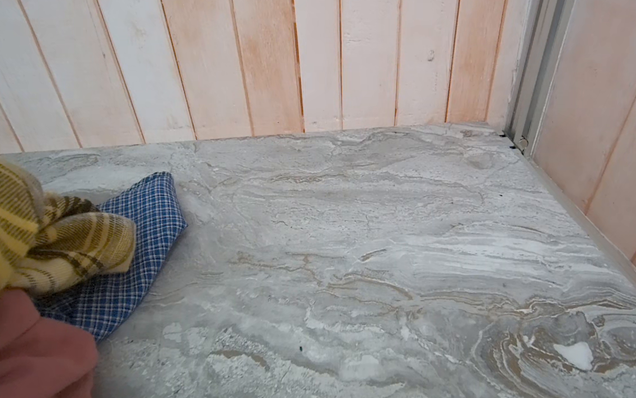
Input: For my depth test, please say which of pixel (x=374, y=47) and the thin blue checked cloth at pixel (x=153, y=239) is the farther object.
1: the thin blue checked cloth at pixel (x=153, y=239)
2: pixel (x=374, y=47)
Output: 2
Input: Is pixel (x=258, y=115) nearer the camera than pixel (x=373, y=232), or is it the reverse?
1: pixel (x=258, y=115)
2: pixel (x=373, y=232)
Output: 2
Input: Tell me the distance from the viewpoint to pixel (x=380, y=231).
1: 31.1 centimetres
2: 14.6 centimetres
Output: 1
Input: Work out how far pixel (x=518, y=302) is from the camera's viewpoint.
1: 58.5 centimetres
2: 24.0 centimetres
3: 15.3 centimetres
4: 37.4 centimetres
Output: 2
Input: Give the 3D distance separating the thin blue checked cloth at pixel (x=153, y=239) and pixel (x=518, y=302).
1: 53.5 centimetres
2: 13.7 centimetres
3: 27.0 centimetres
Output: 3
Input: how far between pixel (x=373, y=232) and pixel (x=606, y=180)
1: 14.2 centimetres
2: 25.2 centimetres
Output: 2
